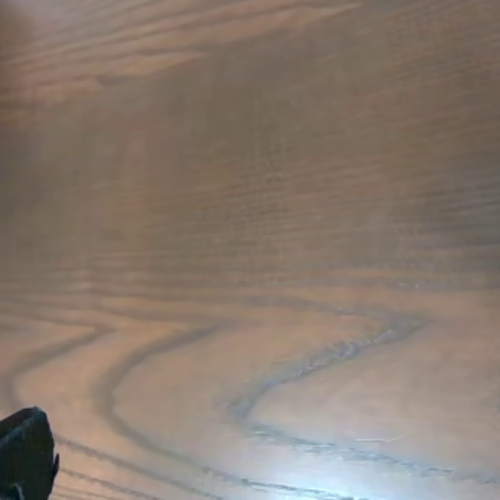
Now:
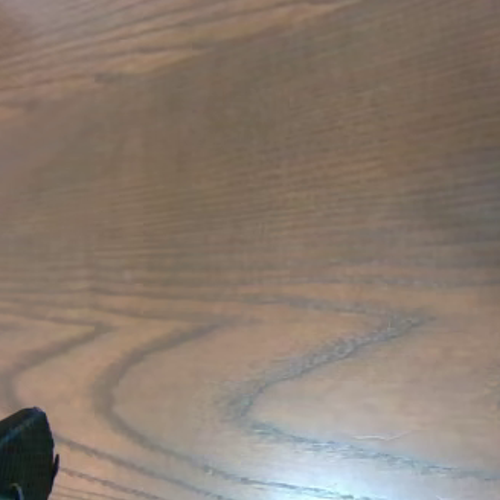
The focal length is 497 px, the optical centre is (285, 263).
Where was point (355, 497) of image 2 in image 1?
[355, 499]
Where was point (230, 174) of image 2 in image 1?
[232, 176]
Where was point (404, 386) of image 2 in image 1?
[404, 388]
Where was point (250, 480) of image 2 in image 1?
[250, 482]
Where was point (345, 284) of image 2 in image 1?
[346, 286]
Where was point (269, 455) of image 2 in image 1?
[269, 456]
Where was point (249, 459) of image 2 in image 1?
[249, 461]
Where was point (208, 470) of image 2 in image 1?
[208, 471]
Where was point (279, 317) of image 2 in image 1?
[280, 319]
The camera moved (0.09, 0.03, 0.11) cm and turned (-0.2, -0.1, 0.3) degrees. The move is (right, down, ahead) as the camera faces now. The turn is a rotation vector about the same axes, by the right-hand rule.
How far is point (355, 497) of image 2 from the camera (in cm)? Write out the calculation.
In image 1: (355, 499)
Lens distortion: small
With the camera's turn undone = (355, 499) rotated by (0.2, 0.1, -0.3) degrees = (357, 497)
Shift in x = 357 - 355 = 2 px, too small to triangulate
Depth ≈ 22.0 cm
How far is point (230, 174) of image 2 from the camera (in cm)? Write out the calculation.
In image 1: (232, 176)
Lens distortion: small
With the camera's turn undone = (232, 176) rotated by (0.2, 0.1, -0.3) degrees = (232, 175)
Shift in x = 232 - 230 = 2 px, too small to triangulate
Depth ≈ 28.9 cm
